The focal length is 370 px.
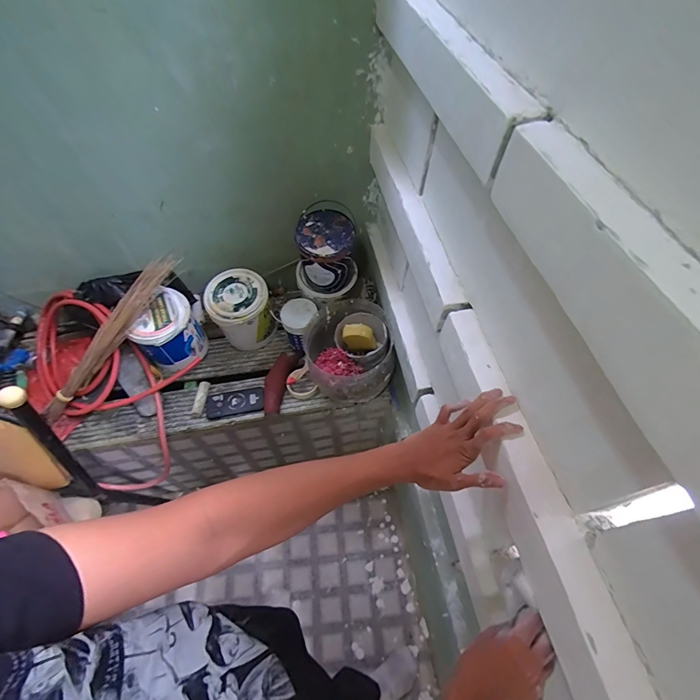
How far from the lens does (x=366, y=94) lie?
0.834m

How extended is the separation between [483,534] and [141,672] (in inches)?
20.77

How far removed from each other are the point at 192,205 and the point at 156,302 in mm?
309

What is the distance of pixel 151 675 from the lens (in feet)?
0.990

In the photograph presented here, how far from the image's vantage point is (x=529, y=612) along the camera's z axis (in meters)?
0.441

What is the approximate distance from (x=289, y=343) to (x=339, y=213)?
45.3 cm

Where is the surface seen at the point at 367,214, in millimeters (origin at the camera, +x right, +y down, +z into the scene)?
(53, -398, 1092)

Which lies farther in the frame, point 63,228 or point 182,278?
point 182,278

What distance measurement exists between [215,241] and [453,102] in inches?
36.44

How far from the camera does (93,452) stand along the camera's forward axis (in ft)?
3.395

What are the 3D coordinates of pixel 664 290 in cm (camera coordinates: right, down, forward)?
(19.7, -3.7, 23.2)

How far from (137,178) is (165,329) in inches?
15.23

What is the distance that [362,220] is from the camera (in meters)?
1.107

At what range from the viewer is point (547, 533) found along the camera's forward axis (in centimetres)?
40.4

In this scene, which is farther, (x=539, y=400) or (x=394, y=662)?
(x=394, y=662)

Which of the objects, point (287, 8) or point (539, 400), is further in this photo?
point (287, 8)

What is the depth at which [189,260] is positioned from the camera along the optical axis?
3.813 ft

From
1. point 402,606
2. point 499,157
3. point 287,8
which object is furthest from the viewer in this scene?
point 402,606

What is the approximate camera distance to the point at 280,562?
1.315 m

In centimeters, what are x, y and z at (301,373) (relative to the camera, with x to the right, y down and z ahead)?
(-14.6, 7.2, 110.7)

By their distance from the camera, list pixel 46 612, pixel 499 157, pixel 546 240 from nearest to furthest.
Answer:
pixel 46 612 < pixel 546 240 < pixel 499 157

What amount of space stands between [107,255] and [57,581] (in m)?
1.124

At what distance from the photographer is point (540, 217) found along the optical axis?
32.1 cm
